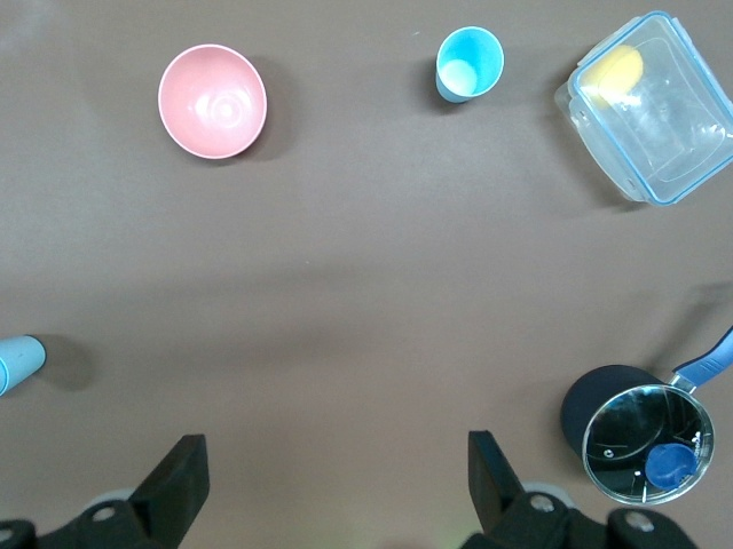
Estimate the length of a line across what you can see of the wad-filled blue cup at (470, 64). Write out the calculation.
Physical span ≈ 8.4 cm
Edges: (436, 64), (503, 64)
Apparent span = 503 - 436 = 67 px
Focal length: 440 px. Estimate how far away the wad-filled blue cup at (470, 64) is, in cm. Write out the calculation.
Depth = focal length × physical span / apparent span = 440 × 8.4 / 67 = 55.2 cm
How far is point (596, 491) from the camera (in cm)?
68.4
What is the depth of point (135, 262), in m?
0.628
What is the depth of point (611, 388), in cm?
59.5
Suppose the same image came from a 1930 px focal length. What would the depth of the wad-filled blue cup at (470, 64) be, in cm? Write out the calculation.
Depth = focal length × physical span / apparent span = 1930 × 8.4 / 67 = 242.0 cm
